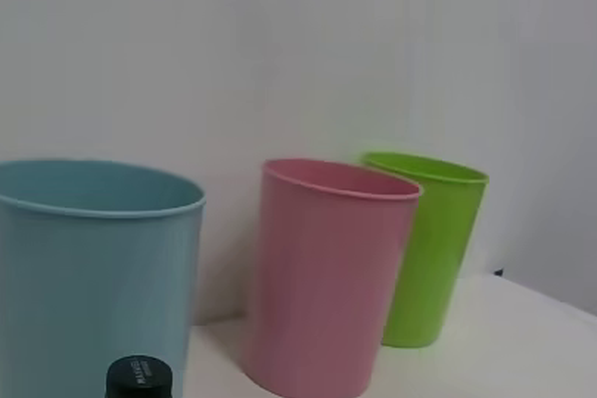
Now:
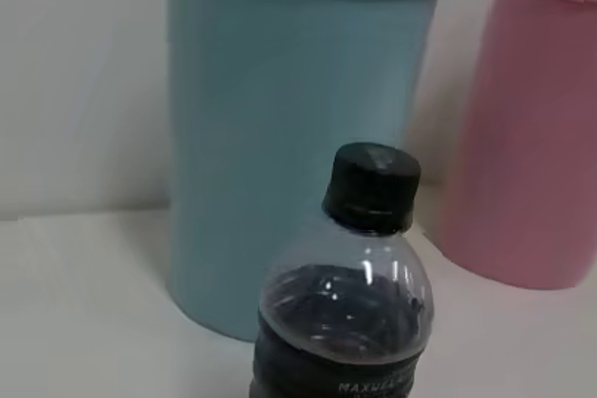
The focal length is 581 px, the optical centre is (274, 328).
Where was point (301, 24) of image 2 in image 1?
[88, 243]
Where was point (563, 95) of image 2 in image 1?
[318, 255]
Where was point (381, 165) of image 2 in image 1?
[141, 380]
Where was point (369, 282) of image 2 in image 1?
out of view
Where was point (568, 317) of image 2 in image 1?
out of view
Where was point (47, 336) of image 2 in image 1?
out of view
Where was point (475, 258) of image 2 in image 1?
[275, 382]
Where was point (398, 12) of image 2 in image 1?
[166, 228]
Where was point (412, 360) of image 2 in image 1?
out of view
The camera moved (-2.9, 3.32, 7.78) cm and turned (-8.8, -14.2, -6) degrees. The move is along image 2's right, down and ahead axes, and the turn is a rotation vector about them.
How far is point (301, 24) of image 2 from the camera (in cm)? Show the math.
Match in image 1: (88, 243)
Lens distortion: small
Corrected for the turn = (88, 243) rotated by (8.8, 14.2, 6) degrees = (248, 143)
Shift in y = 143 − 24 = 119 px
Pixels from centre = 143 − 328 = -185 px
Depth = (focal length × move down − pixels from centre × move ahead) ÷ shift = (581 × 3.32 − (-185) × 7.78) ÷ 119 = (1928.92 − (-1439.3)) ÷ 119 = 3368.22 ÷ 119 = 28.3 cm
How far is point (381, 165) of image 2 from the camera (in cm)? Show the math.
Match in image 1: (141, 380)
Lens distortion: small
Corrected for the turn = (141, 380) rotated by (8.8, 14.2, 6) degrees = (287, 284)
Shift in y = 284 − 165 = 119 px
Pixels from centre = 284 − 328 = -44 px
Depth = (focal length × move down − pixels from centre × move ahead) ÷ shift = (581 × 3.32 − (-44) × 7.78) ÷ 119 = (1928.92 − (-342.32)) ÷ 119 = 2271.24 ÷ 119 = 19.1 cm
